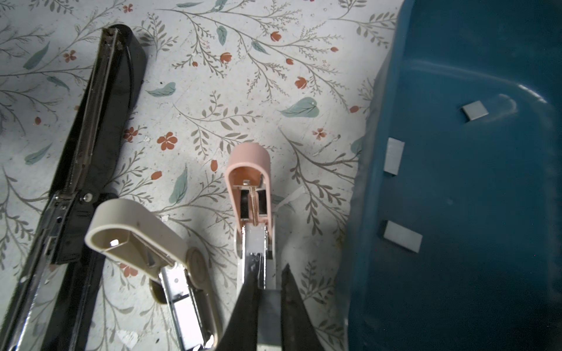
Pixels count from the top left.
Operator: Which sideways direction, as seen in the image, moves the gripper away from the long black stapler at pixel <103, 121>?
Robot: right
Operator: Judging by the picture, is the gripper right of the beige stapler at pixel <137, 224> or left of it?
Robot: right
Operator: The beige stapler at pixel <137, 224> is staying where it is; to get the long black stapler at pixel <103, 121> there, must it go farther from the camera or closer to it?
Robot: closer
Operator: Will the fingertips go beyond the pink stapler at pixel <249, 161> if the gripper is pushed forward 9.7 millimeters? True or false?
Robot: false
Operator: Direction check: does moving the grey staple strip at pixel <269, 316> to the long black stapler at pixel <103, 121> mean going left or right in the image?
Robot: left
